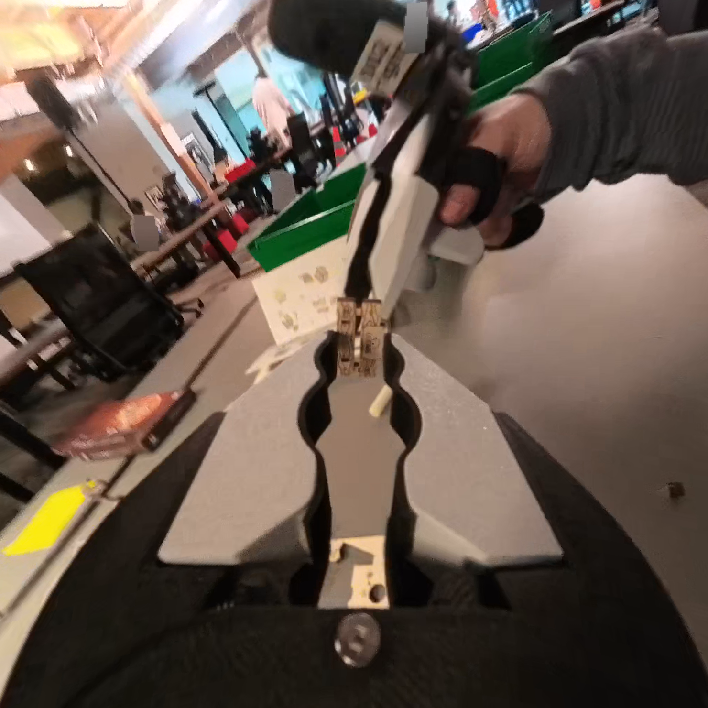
[INFO] viewer distance to the point at x=649, y=198 (millimetres): 351
[INFO] viewer distance to the point at x=58, y=243 (millimetres): 1826
[INFO] the point at x=516, y=471 distance from lens (millimetres): 77
[INFO] range the point at x=58, y=243 to the point at x=589, y=144 (millimetres): 2208
[INFO] the point at x=26, y=22 observed depth (millimetres): 5076
[INFO] the point at x=589, y=144 distance from viewpoint (millimetres): 229
[INFO] depth at the point at x=390, y=465 (millimetres): 256
